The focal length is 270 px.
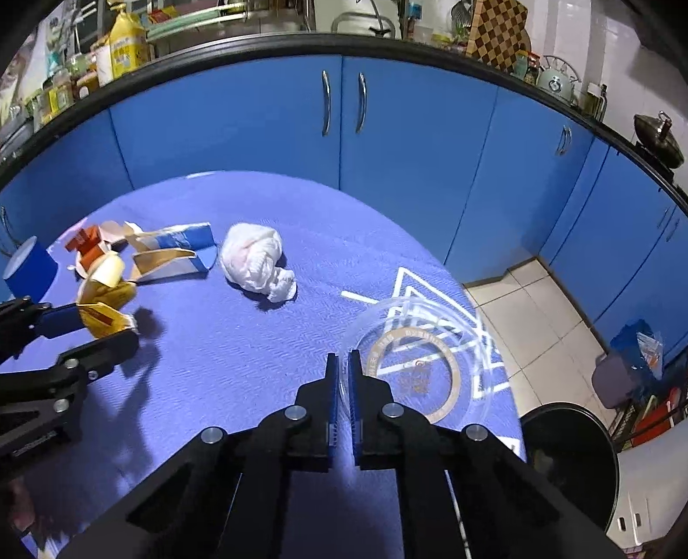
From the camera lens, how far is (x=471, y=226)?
73.1 cm

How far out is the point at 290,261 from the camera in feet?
0.640

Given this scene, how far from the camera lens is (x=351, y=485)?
0.324 ft

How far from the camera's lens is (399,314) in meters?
0.167

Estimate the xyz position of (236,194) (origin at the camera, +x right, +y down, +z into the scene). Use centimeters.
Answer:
(-11.5, -9.3, 26.3)

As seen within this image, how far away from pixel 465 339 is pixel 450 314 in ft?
0.066

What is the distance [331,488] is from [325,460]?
0.058 meters

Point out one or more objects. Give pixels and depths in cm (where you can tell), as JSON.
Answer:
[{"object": "tabletop", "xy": [237, 353], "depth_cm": 14.3}, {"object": "clear plate", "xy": [412, 366]}, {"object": "black bin", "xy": [566, 467]}, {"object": "floor", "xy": [535, 309], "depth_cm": 92.3}]

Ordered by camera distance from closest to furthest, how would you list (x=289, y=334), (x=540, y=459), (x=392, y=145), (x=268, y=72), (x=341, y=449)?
(x=341, y=449) < (x=289, y=334) < (x=540, y=459) < (x=268, y=72) < (x=392, y=145)

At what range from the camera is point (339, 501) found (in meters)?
0.093

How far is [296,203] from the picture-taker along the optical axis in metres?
0.251

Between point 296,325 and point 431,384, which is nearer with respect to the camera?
point 431,384

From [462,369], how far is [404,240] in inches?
4.60

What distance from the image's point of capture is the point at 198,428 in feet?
0.361

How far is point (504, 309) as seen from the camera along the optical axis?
0.921 metres

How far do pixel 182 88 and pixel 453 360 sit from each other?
0.457m

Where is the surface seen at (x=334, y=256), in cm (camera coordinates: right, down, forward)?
(-0.7, -1.7, 20.1)

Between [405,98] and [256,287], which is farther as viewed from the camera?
[405,98]
